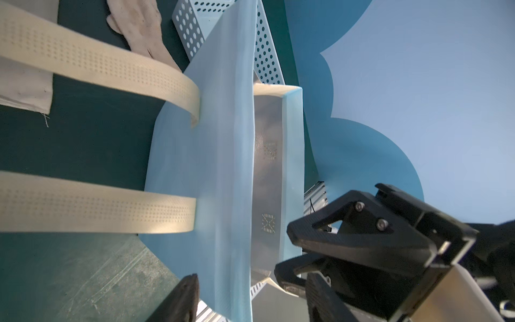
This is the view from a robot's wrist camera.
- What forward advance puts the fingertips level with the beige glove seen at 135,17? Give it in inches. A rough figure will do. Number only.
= 13
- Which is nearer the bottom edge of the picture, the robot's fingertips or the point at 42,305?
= the point at 42,305
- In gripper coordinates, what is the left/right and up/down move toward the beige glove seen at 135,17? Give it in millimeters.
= left: 202, up: 173
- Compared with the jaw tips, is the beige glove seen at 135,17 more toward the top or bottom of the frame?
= top
